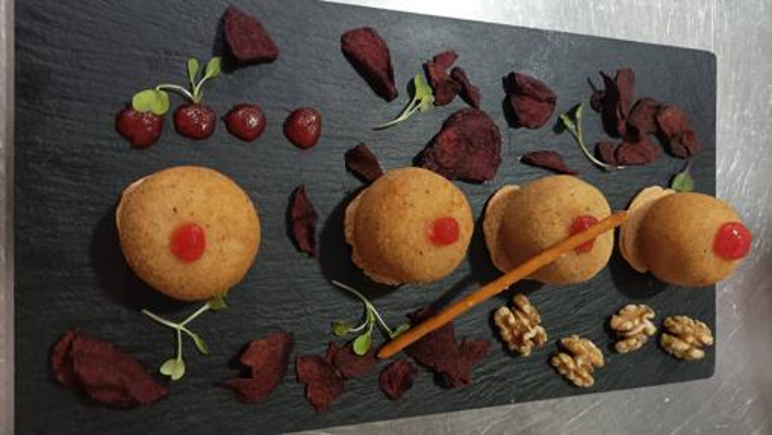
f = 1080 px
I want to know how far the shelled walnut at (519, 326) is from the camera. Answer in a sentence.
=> The shelled walnut at (519, 326) appears at a camera distance of 0.457 m.
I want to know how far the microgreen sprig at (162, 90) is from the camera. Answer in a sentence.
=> The microgreen sprig at (162, 90) appears at a camera distance of 0.407 m.
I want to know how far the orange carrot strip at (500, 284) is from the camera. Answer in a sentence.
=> The orange carrot strip at (500, 284) appears at a camera distance of 0.426 m.
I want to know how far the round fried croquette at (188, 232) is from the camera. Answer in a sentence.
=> The round fried croquette at (188, 232) appears at a camera distance of 0.383 m.
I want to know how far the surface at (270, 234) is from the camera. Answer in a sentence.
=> The surface at (270, 234) appears at a camera distance of 0.424 m.
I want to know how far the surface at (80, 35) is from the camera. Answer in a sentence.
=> The surface at (80, 35) appears at a camera distance of 0.395 m.
